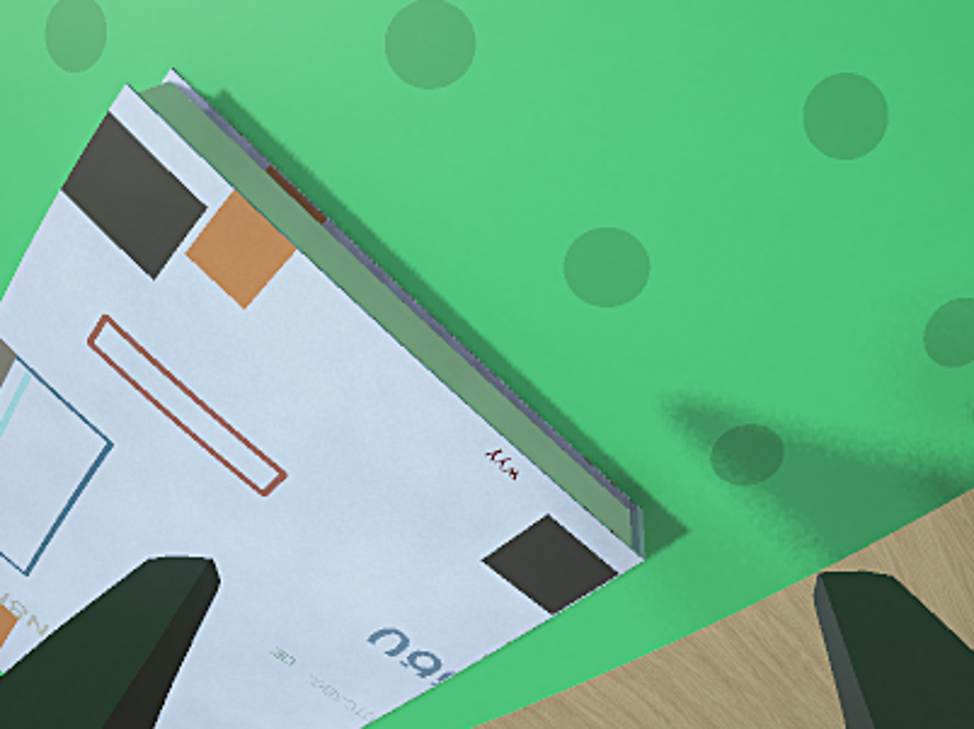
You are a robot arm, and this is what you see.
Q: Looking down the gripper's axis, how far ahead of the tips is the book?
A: Close to 0.076 meters.
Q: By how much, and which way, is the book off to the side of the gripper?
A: I'd say 0.068 meters left.
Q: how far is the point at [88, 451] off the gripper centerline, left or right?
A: 0.114 meters left to line up with the point at [88, 451].
